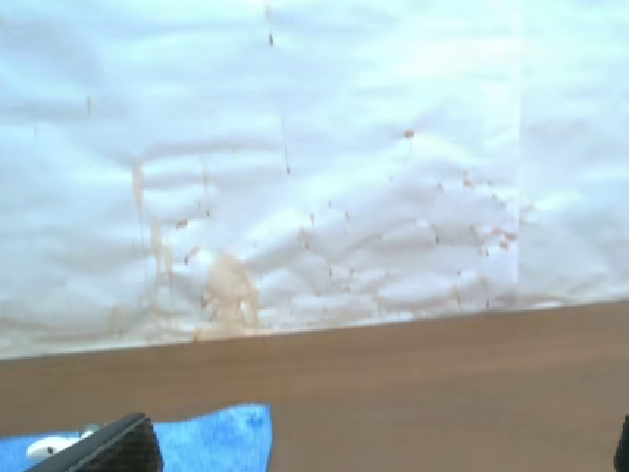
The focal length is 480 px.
**To center the gripper's aim on the blue cloth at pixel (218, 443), which vertical direction in the camera picture? Answer in a sentence.**
I'd say down.

**How far ahead of the fingertips is the blue cloth, measured along the gripper's pointing direction? Use cm. Tell me briefly.**
About 23.7 cm, forward only.

**Looking at the image, does the blue cloth sit to the right of the end effector?**
no

